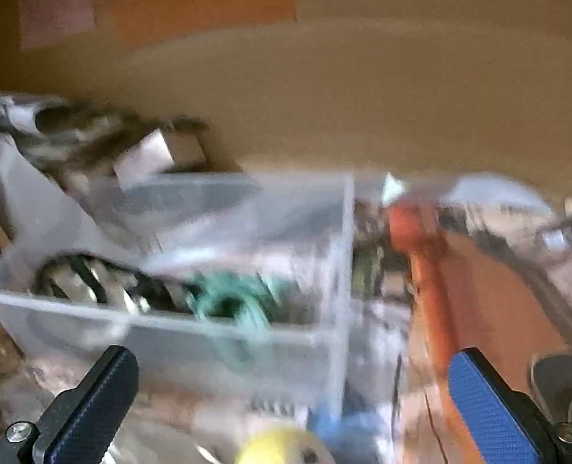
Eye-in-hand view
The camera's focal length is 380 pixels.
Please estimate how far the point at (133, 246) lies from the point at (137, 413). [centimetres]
A string stretched from the point at (133, 246) to the point at (137, 413) would measure 19.6 centimetres.
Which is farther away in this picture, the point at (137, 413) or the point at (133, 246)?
Of the point at (137, 413) and the point at (133, 246), the more distant from the viewpoint is the point at (133, 246).
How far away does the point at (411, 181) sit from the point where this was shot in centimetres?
The point at (411, 181) is at a depth of 37.5 centimetres.
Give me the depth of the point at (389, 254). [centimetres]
The point at (389, 254) lies at roughly 33.3 centimetres from the camera.
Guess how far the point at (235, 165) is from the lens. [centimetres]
The distance from the camera to the point at (235, 165) is 42.2 centimetres.
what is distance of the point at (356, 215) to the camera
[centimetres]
The distance between the lens and the point at (356, 215) is 39.3 centimetres.
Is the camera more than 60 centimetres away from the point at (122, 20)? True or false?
False.
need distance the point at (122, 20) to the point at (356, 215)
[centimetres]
The estimated distance from the point at (356, 215) to the point at (122, 20) is 34.5 centimetres.
